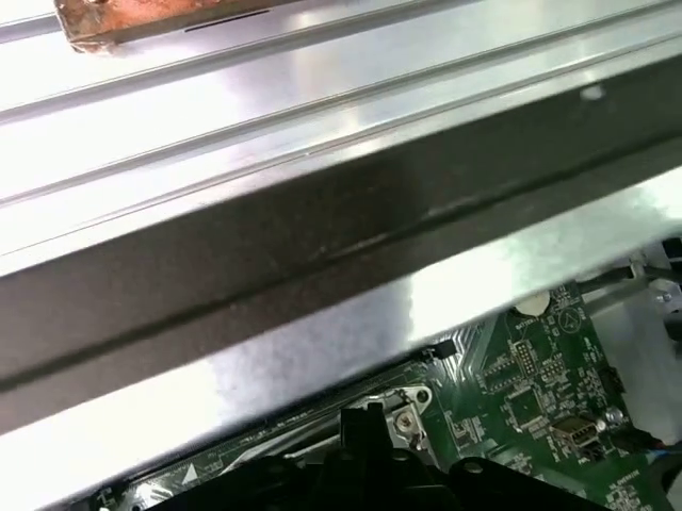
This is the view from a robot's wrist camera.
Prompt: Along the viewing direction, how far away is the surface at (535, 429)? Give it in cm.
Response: 19.8 cm

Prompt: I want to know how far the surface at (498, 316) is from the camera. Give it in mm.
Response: 201 mm

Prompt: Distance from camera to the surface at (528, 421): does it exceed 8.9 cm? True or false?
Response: true

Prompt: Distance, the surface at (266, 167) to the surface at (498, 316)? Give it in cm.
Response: 13.4 cm

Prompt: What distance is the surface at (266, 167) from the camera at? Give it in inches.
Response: 8.3 in

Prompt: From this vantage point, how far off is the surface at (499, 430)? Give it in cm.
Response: 19.5 cm

